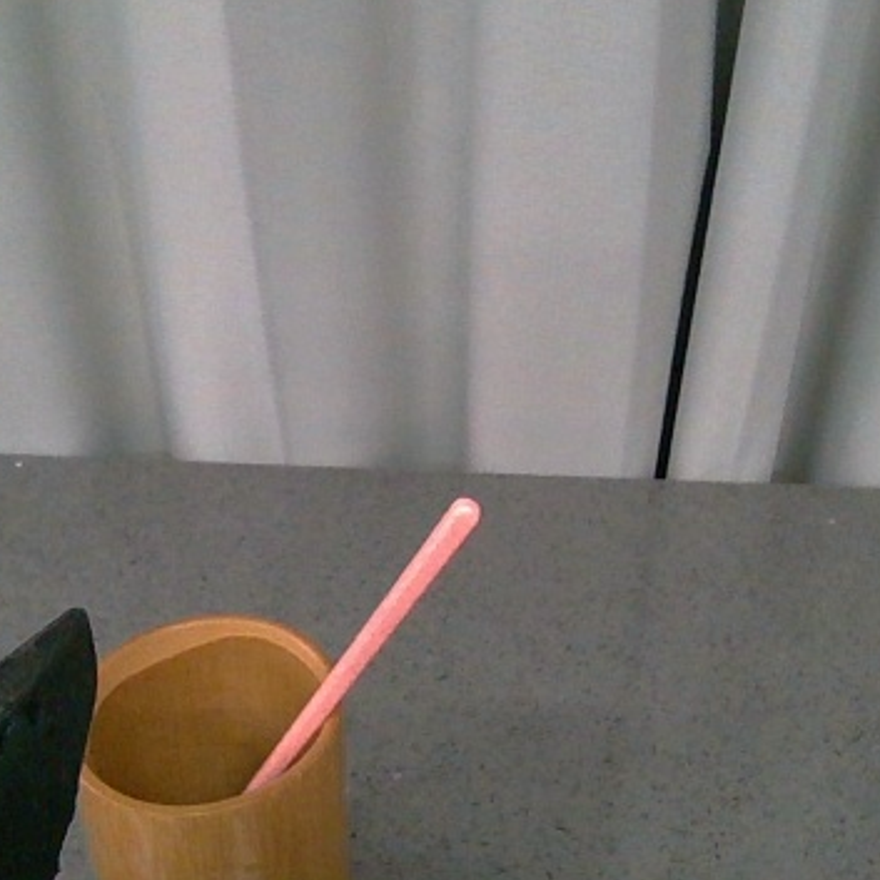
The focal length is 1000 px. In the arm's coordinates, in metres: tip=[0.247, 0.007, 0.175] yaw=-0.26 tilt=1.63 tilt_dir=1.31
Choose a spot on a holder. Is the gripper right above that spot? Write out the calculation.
Holder: at (215, 816)
Spot straight below the gripper: below the picture
Gap right in the picture ~ -0.060 m
Gap up in the picture ~ 0.105 m
Picture right, in the arm's axes = (cos(yaw), sin(yaw)) = (cos(-0.26), sin(-0.26)) = (0.966, -0.257)
Picture up, in the arm's axes = (-sin(yaw), cos(yaw)) = (0.257, 0.966)
Move = gap right * picture right + gap up * picture up = -0.060 * (0.966, -0.257) + 0.105 * (0.257, 0.966) = (-0.031, 0.117) m
Goal = tip + move = (0.247, 0.007) + (-0.031, 0.117) = (0.216, 0.124) m
Distance to move = sqrt((-0.031)**2 + 0.117**2) = 0.121 m
Lined up (within 0.02 m)? 0.121 >= 0.02, so no
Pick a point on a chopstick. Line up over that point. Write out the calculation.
Chopstick: at (372, 641)
Spot straight below the gripper: below the picture
Gap right in the picture ~ -0.019 m
Gap up in the picture ~ 0.136 m
Picture right, in the arm's axes = (cos(yaw), sin(yaw)) = (cos(-0.26), sin(-0.26)) = (0.966, -0.257)
Picture up, in the arm's axes = (-sin(yaw), cos(yaw)) = (0.257, 0.966)
Move = gap right * picture right + gap up * picture up = -0.019 * (0.966, -0.257) + 0.136 * (0.257, 0.966) = (0.017, 0.136) m
Goal = tip + move = (0.247, 0.007) + (0.017, 0.136) = (0.264, 0.143) m
Distance to move = sqrt(0.017**2 + 0.136**2) = 0.137 m
Lined up before moving (within 0.02 m)? 0.137 >= 0.02, so no
